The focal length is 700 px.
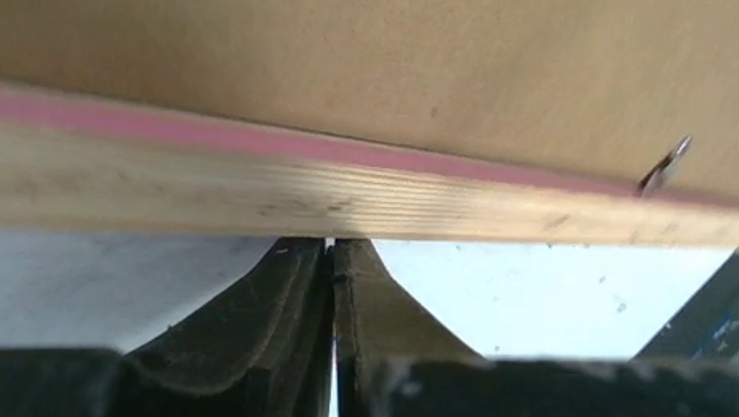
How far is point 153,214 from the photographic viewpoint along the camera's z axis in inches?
4.64

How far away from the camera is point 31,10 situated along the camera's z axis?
90mm

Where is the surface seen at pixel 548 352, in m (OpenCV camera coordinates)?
(0.067, 0.054, 0.268)

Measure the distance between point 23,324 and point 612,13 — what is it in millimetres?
146

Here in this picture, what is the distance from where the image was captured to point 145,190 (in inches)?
4.48

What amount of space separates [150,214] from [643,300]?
24.0 centimetres

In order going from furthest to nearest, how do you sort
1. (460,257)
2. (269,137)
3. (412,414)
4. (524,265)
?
(524,265) > (460,257) > (269,137) > (412,414)

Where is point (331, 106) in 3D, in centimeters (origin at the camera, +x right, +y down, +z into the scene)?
(-0.7, -2.0, 13.3)

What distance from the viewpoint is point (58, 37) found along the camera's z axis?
9.5 centimetres

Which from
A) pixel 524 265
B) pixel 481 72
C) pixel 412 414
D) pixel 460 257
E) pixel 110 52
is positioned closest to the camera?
pixel 412 414

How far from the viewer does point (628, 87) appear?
0.629ft

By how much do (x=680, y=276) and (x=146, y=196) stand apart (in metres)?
0.26

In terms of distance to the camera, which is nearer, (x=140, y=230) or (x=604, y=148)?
(x=140, y=230)

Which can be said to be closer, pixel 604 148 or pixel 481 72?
pixel 481 72

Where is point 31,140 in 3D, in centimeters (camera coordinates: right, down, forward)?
(-4.8, -1.0, 9.7)

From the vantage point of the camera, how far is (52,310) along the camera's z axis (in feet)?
0.41

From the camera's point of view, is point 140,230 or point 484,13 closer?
point 140,230

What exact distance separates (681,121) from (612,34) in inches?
2.50

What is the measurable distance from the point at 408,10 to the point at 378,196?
0.04 meters

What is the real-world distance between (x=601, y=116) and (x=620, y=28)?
27 millimetres

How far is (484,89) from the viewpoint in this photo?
15.7 centimetres

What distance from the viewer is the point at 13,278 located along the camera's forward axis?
0.384ft

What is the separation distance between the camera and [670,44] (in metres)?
0.19
